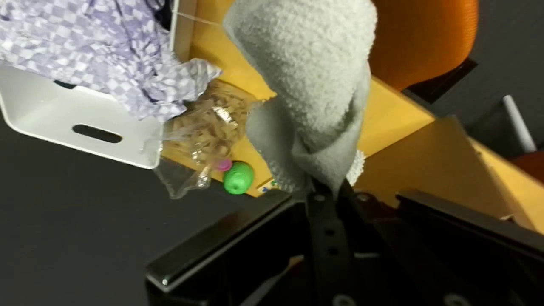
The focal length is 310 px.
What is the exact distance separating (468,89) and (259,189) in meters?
1.175

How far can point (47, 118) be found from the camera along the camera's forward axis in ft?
2.103

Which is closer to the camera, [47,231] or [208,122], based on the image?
[208,122]

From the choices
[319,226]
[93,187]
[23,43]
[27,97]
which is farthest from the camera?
[93,187]

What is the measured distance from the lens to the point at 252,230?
10.5 cm

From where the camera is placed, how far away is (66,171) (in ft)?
2.349

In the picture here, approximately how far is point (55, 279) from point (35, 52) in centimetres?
42.7

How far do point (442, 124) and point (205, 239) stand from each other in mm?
672

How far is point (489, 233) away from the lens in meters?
0.100

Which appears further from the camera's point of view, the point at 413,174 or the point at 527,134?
the point at 527,134

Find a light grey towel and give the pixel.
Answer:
(314, 72)

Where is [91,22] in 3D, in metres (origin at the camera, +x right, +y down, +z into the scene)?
(-0.278, -0.203, 0.483)

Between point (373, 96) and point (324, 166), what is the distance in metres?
0.559

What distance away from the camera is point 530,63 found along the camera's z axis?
4.381 feet

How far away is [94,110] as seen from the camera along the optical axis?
27.32 inches

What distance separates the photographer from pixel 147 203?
75.5 centimetres

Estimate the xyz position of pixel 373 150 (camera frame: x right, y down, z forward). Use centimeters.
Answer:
(24.4, -0.8, 74.3)

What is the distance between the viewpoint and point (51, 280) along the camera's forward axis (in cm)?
60.8
